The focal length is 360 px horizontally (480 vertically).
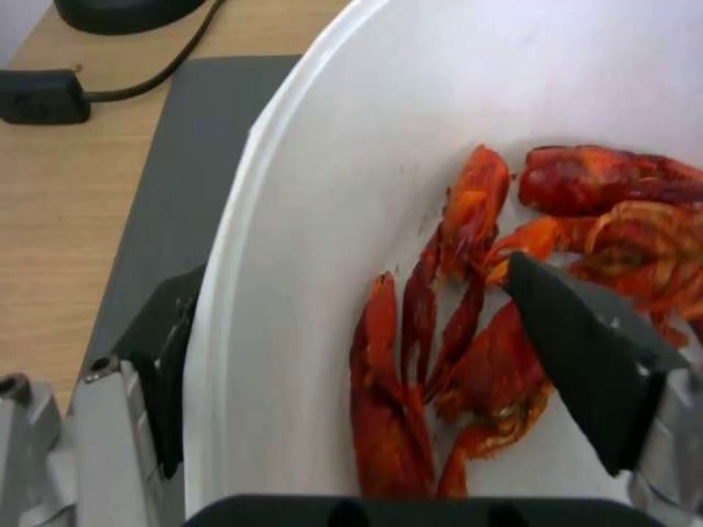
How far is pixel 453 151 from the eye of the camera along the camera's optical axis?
17.5 cm

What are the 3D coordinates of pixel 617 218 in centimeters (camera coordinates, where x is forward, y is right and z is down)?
(16.0, 12.2, -1.6)

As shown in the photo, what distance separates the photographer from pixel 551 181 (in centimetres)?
17.2

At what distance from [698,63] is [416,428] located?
0.536 ft

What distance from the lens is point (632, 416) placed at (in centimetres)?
8.0

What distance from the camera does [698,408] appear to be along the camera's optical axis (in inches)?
2.70

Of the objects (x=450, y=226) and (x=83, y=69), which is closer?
(x=450, y=226)

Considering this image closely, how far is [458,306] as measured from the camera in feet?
0.54

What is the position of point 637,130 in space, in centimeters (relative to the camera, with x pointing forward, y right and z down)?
(16.5, 13.5, -4.7)

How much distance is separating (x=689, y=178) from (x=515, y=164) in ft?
0.24

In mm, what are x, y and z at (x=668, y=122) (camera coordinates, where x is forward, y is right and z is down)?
(159, 144, -48)

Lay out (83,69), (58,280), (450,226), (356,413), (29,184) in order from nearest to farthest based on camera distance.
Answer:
(356,413), (450,226), (58,280), (29,184), (83,69)

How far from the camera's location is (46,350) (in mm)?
180

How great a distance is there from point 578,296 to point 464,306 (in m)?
0.07

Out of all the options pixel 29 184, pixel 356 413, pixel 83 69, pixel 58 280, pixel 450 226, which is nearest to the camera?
pixel 356 413

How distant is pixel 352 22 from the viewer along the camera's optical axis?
0.13m

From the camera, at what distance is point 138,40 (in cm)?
31.7

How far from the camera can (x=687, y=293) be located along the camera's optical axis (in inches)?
5.81

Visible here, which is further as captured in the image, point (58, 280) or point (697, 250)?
point (58, 280)

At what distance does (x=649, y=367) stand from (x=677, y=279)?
104 millimetres

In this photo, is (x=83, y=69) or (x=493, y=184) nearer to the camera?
(x=493, y=184)

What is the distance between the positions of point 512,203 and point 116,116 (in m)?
0.28

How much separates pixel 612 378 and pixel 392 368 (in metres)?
0.08
